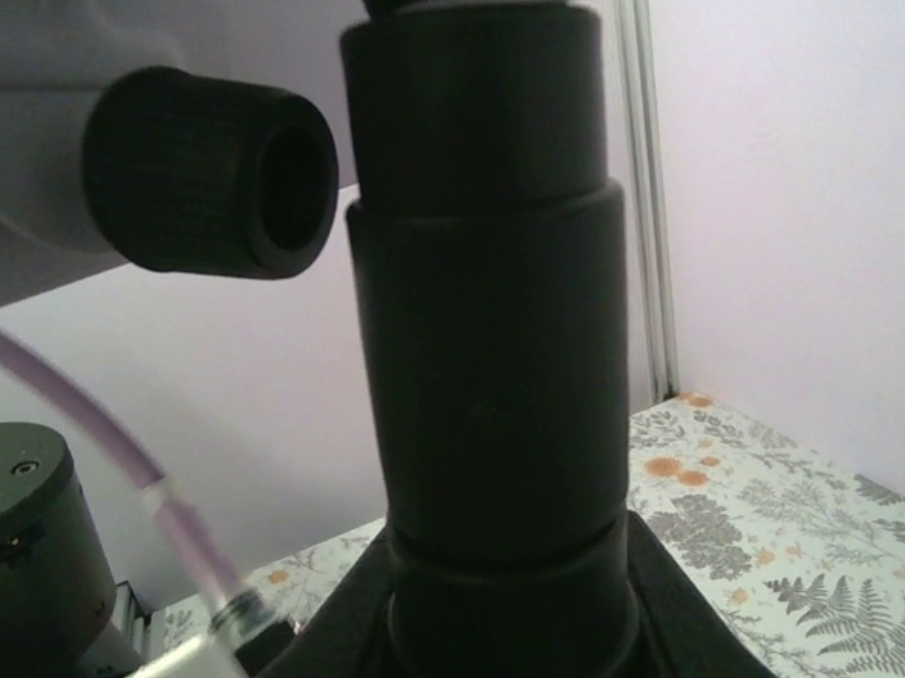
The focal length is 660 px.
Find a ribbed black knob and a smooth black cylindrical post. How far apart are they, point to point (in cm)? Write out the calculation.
Ribbed black knob: pixel (209, 166), depth ≈ 7.2 cm
Smooth black cylindrical post: pixel (487, 215), depth ≈ 5.3 cm
Gap across the image ≈ 3.2 cm
Depth gap = 7.2 - 5.3 = 1.9 cm
Total distance = √(gap across the image² + depth gap²) = √(3.2² + 1.9²) = 3.7 cm
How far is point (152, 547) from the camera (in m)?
0.723
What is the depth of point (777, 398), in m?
0.791
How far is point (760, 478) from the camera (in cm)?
72.7
